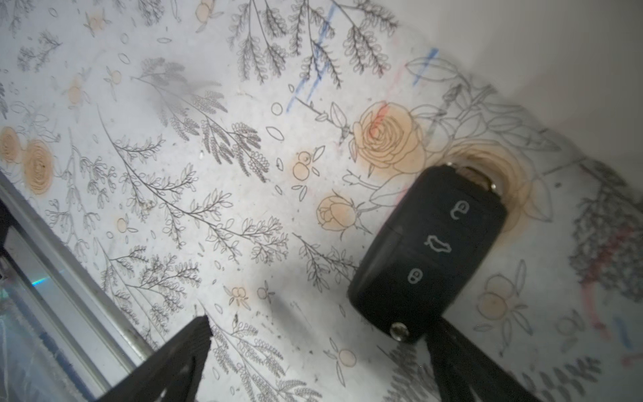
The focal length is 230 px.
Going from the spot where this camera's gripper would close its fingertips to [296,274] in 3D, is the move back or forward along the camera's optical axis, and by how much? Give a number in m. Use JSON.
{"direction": "forward", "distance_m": 0.020}

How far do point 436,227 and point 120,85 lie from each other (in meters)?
0.199

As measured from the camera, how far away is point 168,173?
13.7 centimetres

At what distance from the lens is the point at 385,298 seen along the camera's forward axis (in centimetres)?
8.8

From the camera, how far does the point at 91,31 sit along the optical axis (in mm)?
151

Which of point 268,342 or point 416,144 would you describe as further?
point 268,342

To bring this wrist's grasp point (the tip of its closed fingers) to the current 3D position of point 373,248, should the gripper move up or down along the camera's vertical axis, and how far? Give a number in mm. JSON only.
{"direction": "up", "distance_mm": 33}

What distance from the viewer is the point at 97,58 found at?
0.150 metres

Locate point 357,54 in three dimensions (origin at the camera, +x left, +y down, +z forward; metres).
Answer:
(-0.018, -0.062, 0.102)

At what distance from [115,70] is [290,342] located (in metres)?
0.191

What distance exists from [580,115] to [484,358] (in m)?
0.083

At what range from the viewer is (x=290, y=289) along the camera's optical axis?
11.7cm

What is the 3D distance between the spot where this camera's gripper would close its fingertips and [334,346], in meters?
0.024

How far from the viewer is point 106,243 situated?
0.155 metres

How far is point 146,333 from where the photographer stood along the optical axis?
0.148 m

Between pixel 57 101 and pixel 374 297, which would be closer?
pixel 374 297

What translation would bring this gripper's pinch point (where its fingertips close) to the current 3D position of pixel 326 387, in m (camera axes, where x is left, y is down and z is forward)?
(-0.004, 0.037, 0.018)

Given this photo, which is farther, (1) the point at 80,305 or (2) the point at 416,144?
(1) the point at 80,305

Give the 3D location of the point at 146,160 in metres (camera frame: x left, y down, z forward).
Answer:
(0.108, -0.024, 0.141)

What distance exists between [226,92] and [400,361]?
15.2 centimetres

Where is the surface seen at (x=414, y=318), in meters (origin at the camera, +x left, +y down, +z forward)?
(-0.037, 0.042, 0.086)

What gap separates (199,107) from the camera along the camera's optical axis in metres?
0.128

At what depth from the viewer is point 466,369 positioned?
7.2 centimetres

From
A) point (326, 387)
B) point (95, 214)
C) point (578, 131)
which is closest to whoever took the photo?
point (578, 131)

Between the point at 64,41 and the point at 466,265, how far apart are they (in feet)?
0.906

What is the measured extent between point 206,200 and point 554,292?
0.536ft

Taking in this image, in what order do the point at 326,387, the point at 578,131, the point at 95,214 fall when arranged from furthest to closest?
the point at 95,214, the point at 326,387, the point at 578,131
